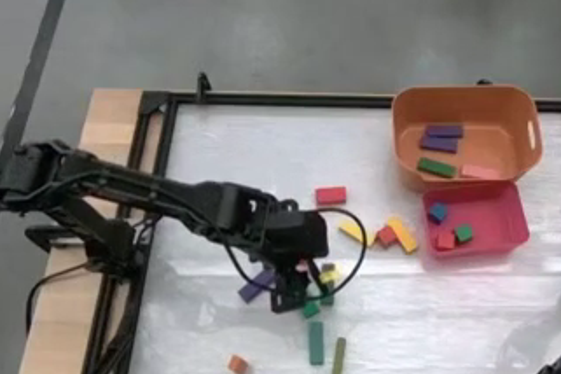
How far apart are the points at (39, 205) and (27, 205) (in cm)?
1.5
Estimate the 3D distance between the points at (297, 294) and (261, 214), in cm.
15.3
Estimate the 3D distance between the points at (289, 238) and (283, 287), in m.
0.129
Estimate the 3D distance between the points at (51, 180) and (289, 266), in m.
0.346
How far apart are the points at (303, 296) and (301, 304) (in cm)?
1.3
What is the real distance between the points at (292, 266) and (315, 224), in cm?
13.5
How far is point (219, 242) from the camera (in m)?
0.727
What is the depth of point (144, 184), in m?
0.689
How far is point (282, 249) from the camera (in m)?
0.757
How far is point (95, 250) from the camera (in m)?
0.890
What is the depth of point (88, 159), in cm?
66.8
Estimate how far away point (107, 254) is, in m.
0.892
